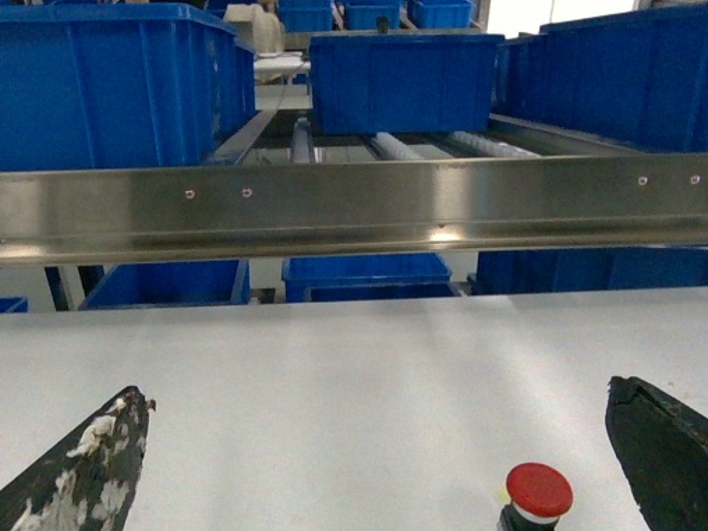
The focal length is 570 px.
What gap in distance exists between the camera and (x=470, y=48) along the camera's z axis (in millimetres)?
1003

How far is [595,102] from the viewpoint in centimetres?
84.9

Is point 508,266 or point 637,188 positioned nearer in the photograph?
point 637,188

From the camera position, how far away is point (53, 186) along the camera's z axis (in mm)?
551

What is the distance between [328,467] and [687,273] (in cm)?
79.2

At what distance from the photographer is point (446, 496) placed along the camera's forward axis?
0.42 metres

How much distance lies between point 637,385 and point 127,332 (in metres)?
0.59

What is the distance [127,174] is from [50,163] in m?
0.09

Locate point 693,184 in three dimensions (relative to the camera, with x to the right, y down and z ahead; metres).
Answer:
(0.359, -0.086, 0.610)

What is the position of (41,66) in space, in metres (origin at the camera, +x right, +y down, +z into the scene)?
(-0.297, -0.189, 0.526)

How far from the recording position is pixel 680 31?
2.133 ft

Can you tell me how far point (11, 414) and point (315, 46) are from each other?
753 mm

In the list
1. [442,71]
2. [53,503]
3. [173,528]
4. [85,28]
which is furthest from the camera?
[442,71]

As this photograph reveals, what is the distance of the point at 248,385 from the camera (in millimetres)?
532

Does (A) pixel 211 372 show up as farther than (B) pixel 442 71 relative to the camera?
No

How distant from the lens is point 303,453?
1.492ft

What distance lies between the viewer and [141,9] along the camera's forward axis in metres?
0.50

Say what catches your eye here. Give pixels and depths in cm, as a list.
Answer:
- red button [537,519]: 32.8 cm
